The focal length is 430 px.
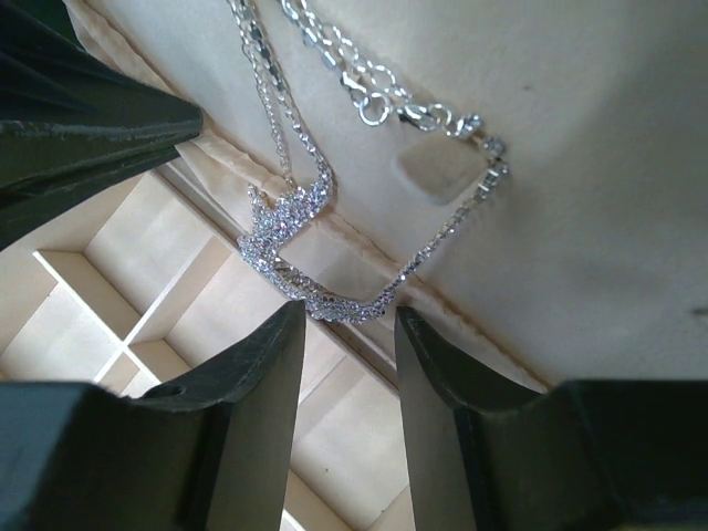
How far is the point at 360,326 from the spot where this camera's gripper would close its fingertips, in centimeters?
1.9

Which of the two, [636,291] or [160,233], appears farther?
[160,233]

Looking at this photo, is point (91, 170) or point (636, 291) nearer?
point (636, 291)

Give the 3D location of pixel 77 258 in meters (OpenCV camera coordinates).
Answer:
(-0.157, -0.004, 0.242)

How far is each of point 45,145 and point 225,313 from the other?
14.5cm

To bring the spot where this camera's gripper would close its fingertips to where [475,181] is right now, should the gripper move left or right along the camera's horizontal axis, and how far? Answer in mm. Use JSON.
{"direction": "right", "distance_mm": 25}

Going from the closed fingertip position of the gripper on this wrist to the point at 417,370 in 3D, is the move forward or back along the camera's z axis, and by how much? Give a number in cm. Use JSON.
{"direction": "back", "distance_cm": 5.3}

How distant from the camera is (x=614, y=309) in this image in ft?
0.262

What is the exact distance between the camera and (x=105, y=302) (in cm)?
22.9

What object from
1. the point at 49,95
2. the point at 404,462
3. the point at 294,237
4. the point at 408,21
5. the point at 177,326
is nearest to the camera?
the point at 408,21

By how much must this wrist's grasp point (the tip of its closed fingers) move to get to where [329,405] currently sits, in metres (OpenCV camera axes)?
(-0.011, 0.055, 0.074)

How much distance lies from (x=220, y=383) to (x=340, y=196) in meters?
0.067

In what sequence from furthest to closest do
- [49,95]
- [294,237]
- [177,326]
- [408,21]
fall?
[177,326], [294,237], [49,95], [408,21]

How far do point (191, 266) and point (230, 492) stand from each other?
15.9cm

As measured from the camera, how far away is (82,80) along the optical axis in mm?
130

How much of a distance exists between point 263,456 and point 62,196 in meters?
0.088

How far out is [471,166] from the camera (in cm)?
7.8

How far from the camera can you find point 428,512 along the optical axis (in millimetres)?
86

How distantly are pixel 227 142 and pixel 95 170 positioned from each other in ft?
0.156

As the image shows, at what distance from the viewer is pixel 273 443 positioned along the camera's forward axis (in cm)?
9.7

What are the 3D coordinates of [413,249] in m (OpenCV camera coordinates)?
(0.016, -0.004, 0.122)

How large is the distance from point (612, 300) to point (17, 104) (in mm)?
143

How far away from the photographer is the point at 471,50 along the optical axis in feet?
0.200

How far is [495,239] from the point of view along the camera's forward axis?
0.091 m

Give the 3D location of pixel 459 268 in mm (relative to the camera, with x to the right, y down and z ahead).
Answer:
(27, 1, 111)

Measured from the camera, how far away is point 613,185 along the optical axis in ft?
0.197

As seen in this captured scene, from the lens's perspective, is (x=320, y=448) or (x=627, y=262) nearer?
(x=627, y=262)
